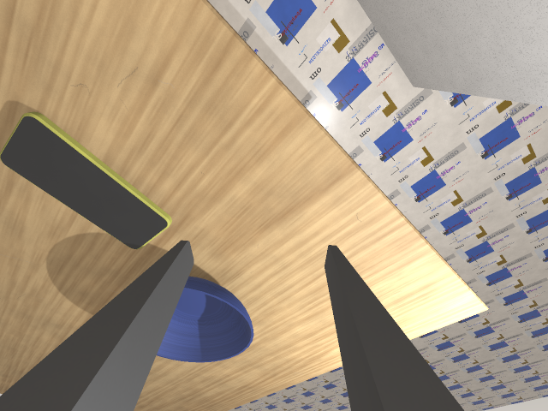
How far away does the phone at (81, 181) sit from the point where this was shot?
20.1 centimetres.

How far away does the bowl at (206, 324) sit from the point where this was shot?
32.7 centimetres.

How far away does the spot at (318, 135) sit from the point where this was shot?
18.3 centimetres.

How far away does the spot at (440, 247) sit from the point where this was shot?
129.7 centimetres.

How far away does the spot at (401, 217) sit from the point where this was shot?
22.6 centimetres.

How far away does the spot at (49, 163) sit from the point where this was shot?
19.1 centimetres.

